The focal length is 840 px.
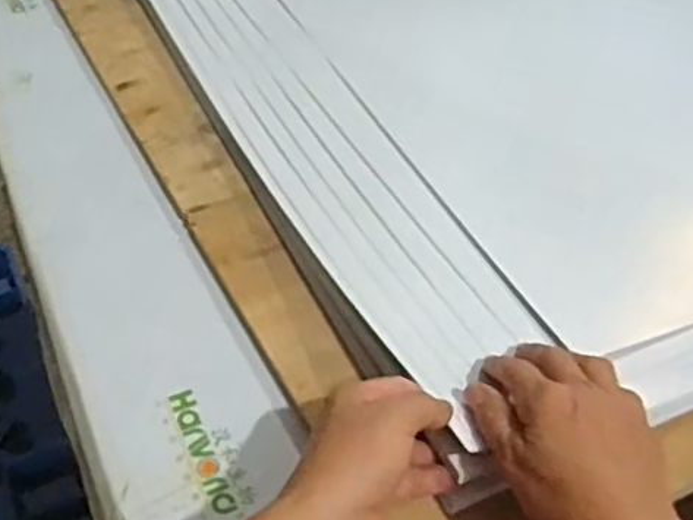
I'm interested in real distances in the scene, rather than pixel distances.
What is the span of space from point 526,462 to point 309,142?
36.1 centimetres

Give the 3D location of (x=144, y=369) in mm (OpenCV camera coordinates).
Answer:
(-140, 76, 571)

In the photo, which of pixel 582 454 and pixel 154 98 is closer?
pixel 582 454

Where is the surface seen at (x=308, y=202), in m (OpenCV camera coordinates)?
(-0.030, -0.044, 0.646)

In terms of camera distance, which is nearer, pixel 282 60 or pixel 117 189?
pixel 117 189

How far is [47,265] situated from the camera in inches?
24.76

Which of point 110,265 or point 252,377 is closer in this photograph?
point 252,377

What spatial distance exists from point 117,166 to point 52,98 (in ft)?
0.43

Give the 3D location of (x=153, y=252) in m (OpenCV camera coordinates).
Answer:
(-0.150, -0.006, 0.641)

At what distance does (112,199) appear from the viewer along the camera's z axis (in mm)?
676

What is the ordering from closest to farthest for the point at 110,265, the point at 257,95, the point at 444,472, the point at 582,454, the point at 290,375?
the point at 582,454
the point at 444,472
the point at 290,375
the point at 110,265
the point at 257,95

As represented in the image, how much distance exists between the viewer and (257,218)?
0.66 meters

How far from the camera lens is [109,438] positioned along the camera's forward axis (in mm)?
535

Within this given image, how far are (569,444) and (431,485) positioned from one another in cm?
9.8

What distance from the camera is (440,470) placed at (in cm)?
48.5

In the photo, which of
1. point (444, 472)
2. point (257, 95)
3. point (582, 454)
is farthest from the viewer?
point (257, 95)

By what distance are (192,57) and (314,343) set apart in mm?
353

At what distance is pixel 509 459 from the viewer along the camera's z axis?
1.425ft

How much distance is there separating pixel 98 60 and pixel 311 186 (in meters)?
0.30

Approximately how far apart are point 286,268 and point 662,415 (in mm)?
267

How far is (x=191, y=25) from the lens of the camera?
0.82 metres

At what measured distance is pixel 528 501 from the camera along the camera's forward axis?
41.7 cm

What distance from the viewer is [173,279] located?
2.044 ft
